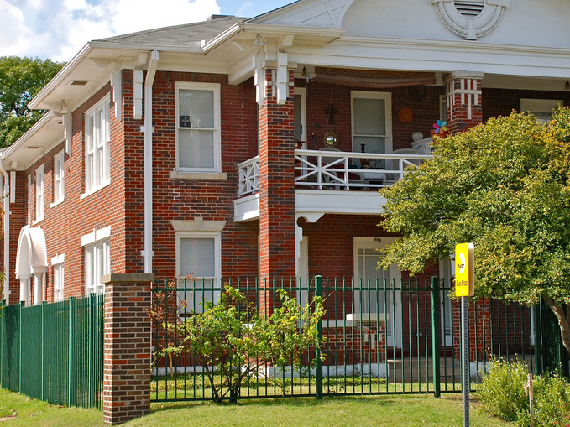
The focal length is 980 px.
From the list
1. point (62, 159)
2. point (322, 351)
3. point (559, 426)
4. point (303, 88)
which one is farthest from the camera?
point (62, 159)

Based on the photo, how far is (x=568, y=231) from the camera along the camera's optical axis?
13618 millimetres

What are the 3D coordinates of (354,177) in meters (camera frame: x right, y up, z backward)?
(1.54, 0.80, -21.65)

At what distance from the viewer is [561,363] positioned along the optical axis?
51.1ft

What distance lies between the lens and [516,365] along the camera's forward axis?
1404 cm

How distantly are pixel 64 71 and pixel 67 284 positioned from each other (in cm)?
649

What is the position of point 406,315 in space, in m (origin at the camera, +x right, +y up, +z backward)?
(2.74, -2.31, -22.07)

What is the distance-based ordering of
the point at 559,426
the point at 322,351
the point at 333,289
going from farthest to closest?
the point at 322,351, the point at 333,289, the point at 559,426

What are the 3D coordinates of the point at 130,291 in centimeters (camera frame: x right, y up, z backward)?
(-207, -105, -1334)

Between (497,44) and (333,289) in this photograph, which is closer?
(333,289)

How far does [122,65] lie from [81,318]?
698 cm

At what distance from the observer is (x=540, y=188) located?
13.5 metres

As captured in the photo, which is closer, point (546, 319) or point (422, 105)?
point (546, 319)

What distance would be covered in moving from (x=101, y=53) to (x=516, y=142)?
9233mm

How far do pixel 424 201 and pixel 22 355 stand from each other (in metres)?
8.80

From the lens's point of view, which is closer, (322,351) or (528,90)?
(322,351)

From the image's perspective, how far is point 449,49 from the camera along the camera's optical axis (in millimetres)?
20233

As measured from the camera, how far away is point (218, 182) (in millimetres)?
20876

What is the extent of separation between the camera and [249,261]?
20.9 meters

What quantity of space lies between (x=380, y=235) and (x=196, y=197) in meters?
4.23

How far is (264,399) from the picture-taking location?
14.1 meters

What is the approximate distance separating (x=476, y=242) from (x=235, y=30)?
6.90 m

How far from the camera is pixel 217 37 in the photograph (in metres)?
19.3
